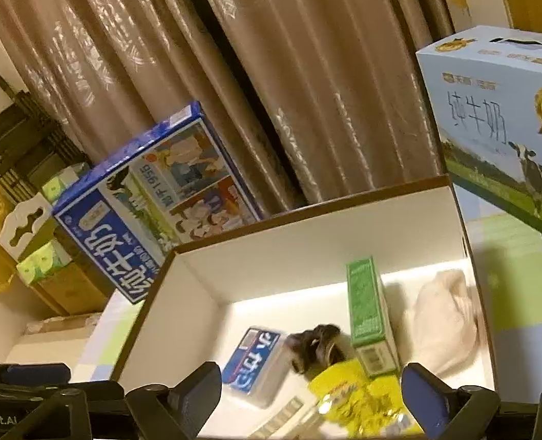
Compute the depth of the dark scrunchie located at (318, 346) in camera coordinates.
I'd say 35.9 cm.
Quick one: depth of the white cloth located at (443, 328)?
Maybe 29.6 cm.
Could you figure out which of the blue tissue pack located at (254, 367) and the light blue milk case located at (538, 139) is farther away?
That's the blue tissue pack.
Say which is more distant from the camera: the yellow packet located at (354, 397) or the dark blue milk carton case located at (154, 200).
Farther: the dark blue milk carton case
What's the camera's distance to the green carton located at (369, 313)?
Roughly 32.5 cm from the viewpoint.
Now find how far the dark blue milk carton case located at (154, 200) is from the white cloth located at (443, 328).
I get 44.2 cm.
